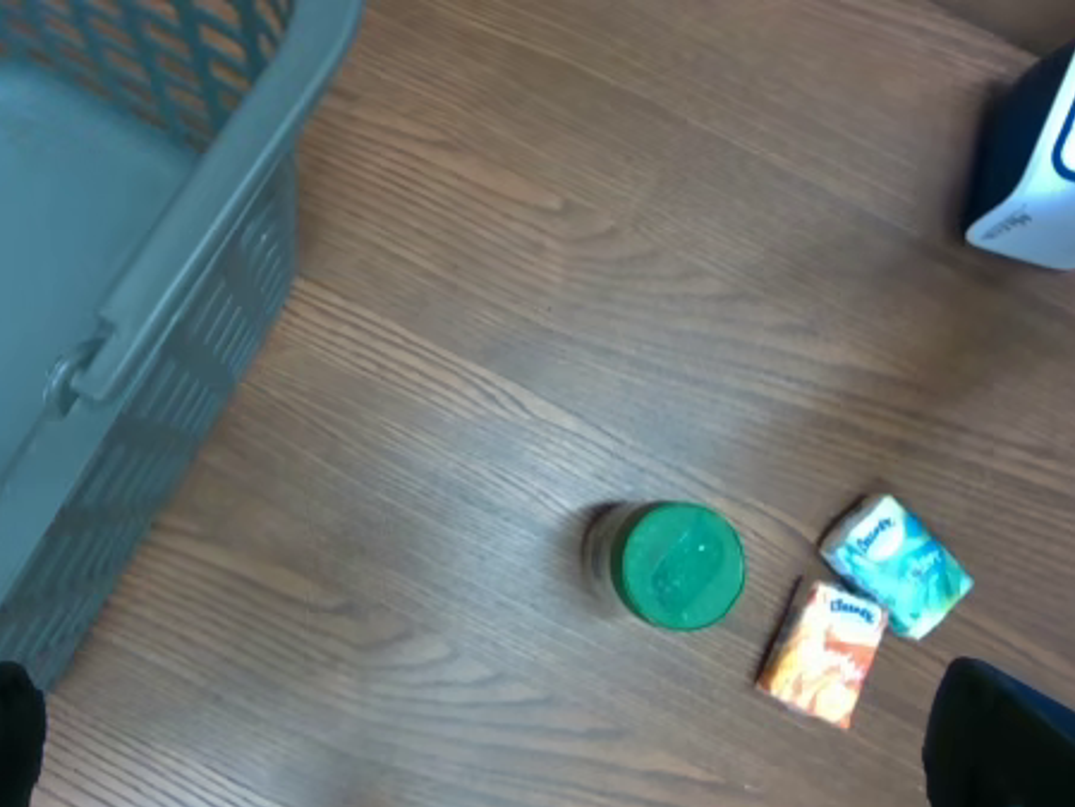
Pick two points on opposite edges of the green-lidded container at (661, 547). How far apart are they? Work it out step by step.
Real span ≈ 6.3 cm
Opposite edges: (664, 504), (664, 628)
Span in pixels = 628 − 504 = 124 px
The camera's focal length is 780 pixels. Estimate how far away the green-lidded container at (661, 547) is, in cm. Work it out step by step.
Depth = focal length × real span ÷ span in pixels = 780 × 6.3 ÷ 124 = 39.6 cm
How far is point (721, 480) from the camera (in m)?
0.49
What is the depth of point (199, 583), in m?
0.46
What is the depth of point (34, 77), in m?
0.47
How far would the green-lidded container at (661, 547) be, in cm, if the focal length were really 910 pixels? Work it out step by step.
Depth = focal length × real span ÷ span in pixels = 910 × 6.3 ÷ 124 = 46.2 cm
